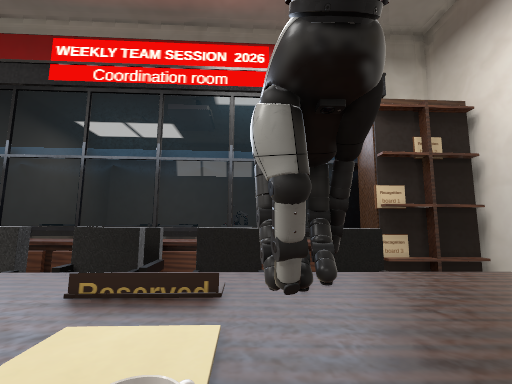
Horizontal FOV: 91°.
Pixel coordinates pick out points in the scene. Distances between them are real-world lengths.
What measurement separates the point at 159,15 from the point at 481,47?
167.50 inches

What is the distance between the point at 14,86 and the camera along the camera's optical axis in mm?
3405

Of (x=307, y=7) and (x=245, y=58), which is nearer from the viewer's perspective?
(x=307, y=7)

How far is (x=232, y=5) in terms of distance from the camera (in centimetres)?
347.4

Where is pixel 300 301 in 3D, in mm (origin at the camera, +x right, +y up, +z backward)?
(139, -342, -782)

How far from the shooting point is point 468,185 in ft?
9.828

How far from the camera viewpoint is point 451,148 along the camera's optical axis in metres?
3.044

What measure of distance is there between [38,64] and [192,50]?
2.093 meters

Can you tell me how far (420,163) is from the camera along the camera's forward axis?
9.845ft

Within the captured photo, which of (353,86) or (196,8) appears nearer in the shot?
(353,86)

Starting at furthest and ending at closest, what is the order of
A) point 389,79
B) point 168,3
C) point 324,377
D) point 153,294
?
point 389,79, point 168,3, point 153,294, point 324,377

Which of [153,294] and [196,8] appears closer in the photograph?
[153,294]

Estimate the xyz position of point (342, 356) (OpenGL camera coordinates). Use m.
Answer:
(0.159, -0.302, -0.460)

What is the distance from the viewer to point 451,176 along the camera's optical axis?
2999mm

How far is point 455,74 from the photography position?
337.9 centimetres

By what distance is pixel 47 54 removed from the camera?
345.0cm

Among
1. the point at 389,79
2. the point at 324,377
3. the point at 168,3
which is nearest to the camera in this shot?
the point at 324,377

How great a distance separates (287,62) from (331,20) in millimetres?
34

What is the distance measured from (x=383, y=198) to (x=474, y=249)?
1.207 metres

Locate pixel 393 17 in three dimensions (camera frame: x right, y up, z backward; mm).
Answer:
(2010, 2551, -3657)

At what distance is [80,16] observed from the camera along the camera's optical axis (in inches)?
144.77

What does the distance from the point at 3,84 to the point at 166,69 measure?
2200mm

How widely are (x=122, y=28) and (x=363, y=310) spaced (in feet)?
15.623
